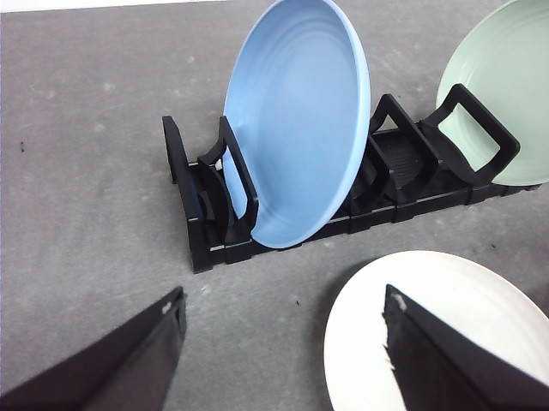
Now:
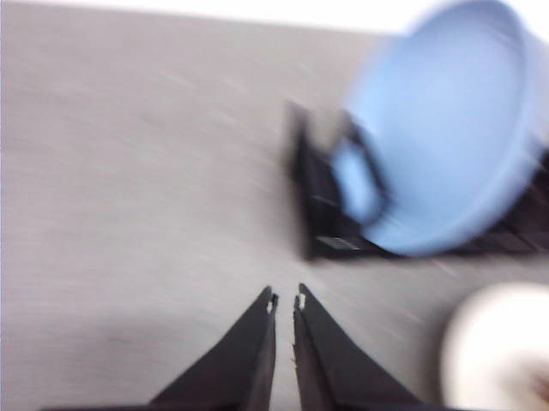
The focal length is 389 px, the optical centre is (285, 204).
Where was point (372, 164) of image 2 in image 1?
[241, 167]
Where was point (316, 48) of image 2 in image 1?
[190, 27]
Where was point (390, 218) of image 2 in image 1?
[272, 211]
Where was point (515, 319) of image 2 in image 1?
[391, 283]
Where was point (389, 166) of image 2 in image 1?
[266, 158]
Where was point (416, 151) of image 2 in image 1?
[284, 143]
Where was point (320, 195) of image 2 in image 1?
[187, 214]
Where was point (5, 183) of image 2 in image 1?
out of view
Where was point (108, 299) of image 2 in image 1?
out of view
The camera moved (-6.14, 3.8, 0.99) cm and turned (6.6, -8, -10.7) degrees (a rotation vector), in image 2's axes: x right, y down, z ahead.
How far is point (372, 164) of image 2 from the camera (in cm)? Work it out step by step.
In image 1: (241, 167)
Lens distortion: small
Without the rotation = (241, 167) rotated by (-6.6, 8, 10.7) degrees = (299, 209)
Parallax in x = 299 - 372 = -73 px
Pixels from centre = 299 - 285 = 14 px
Depth = (focal length · move right - pixels from centre · move ahead) / parallax = (389 · (-6.14) - 14 · 0.99) / (-73) = (-2388.46 - 13.86) / (-73) = -2402.32 / (-73) = 32.9 cm
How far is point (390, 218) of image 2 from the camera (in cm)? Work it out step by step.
In image 1: (272, 211)
Lens distortion: small
Without the rotation = (272, 211) rotated by (-6.6, 8, 10.7) degrees = (321, 259)
Parallax in x = 321 - 390 = -69 px
Pixels from centre = 321 - 285 = 36 px
Depth = (focal length · move right - pixels from centre · move ahead) / parallax = (389 · (-6.14) - 36 · 0.99) / (-69) = (-2388.46 - 35.64) / (-69) = -2424.1 / (-69) = 35.1 cm
